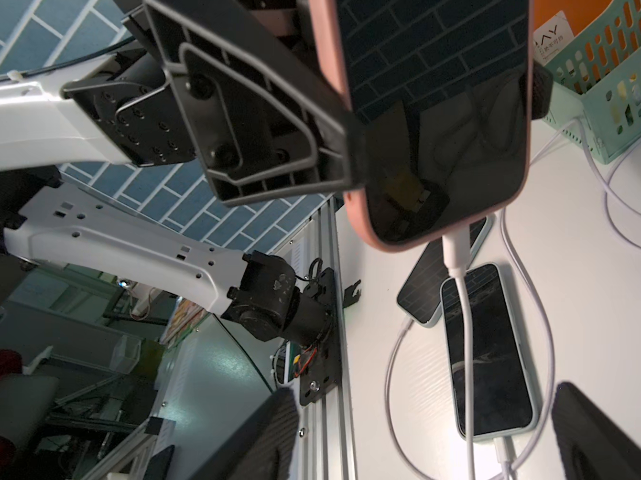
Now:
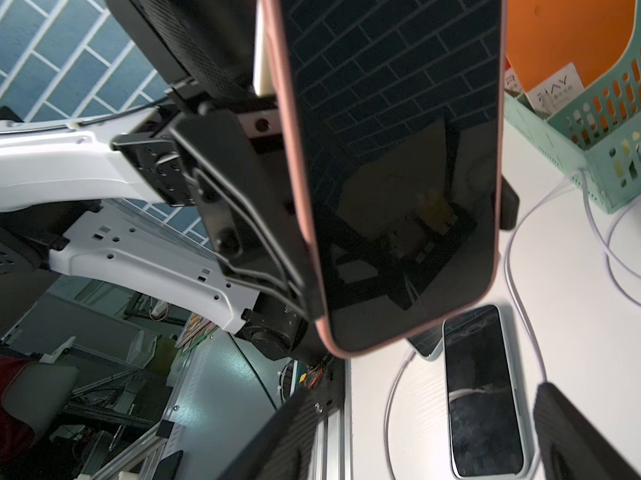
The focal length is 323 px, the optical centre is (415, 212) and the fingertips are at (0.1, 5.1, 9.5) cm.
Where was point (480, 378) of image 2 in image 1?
[481, 342]
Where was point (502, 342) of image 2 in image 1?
[503, 299]
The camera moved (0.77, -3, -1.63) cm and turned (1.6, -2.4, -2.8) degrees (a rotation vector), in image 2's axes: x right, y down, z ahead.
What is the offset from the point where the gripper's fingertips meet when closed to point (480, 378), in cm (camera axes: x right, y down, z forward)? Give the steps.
Match in image 1: (481, 342)
Lens distortion: small, but non-square pixels can throw off triangulation
Depth by eye ≈ 32.6 cm
Right of the camera ≈ 6.5 cm
Down from the camera ≈ 15.7 cm
Offset = (right, down, depth) - fingertips = (6.5, 15.7, 32.6) - (0.1, 5.1, 9.5) = (6.4, 10.6, 23.1) cm
Is that point where the fingertips would close? no
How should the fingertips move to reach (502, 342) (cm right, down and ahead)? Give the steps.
Match in image 1: (503, 299)
Lens distortion: small, but non-square pixels can throw off triangulation
Depth by eye ≈ 33.5 cm
Right of the camera ≈ 9.0 cm
Down from the camera ≈ 12.6 cm
Offset = (right, down, depth) - fingertips = (9.0, 12.6, 33.5) - (0.1, 5.1, 9.5) = (8.9, 7.5, 24.0) cm
Is that point where the fingertips would close? no
